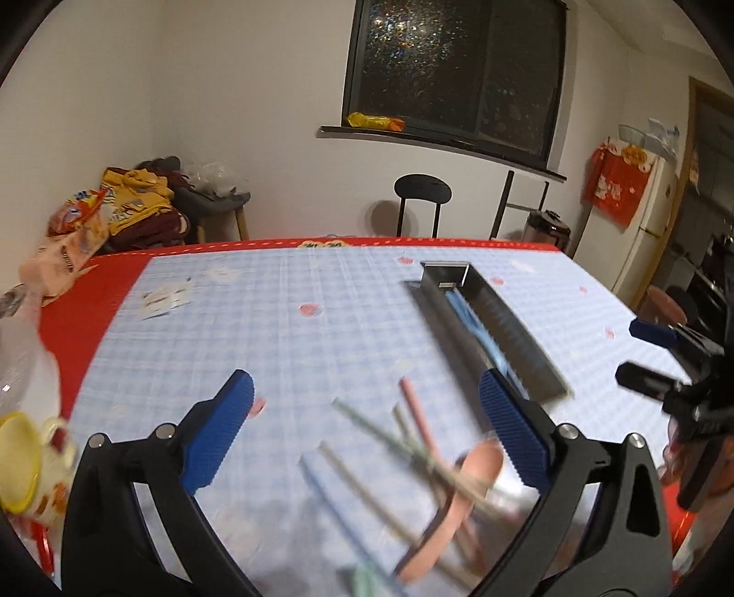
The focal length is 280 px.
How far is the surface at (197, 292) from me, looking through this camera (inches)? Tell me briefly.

In camera coordinates, the surface at (197, 292) has a depth of 14.6 in.

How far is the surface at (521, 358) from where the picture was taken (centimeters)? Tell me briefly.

The depth of the surface at (521, 358) is 32.1 cm.

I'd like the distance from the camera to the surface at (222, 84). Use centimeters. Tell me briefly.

The surface at (222, 84) appears at a camera distance of 79.4 cm.

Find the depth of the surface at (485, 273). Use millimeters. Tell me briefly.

The distance from the camera to the surface at (485, 273) is 523 mm.

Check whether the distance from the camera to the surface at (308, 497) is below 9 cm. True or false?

false

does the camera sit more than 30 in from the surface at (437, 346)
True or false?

false

